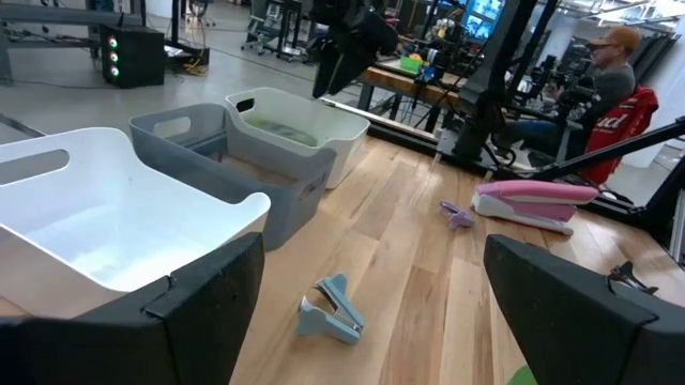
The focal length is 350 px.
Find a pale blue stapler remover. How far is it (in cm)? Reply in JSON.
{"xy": [340, 324], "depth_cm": 27.3}
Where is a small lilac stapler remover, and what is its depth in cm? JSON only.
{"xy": [457, 215], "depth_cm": 49.0}
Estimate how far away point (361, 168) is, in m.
0.598
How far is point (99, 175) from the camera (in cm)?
33.0
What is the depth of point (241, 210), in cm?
29.6
